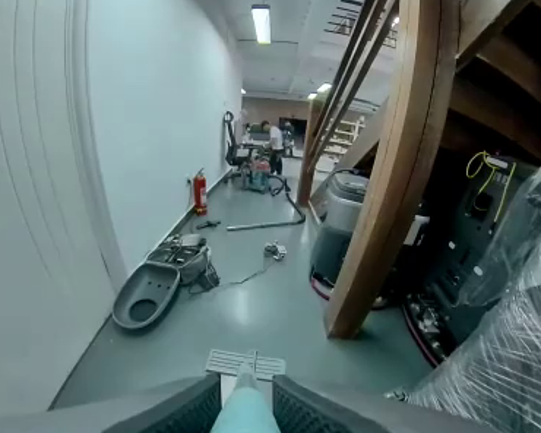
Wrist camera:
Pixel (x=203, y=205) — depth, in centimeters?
295.7 cm.

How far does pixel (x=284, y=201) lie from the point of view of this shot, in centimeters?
I'd say 374.4 cm.

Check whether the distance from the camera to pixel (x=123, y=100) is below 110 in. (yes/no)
yes

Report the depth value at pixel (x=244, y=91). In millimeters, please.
Somewhere near 4366 mm.

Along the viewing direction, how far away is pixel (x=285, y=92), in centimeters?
Close to 423.8 cm.

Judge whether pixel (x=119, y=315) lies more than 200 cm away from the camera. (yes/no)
no

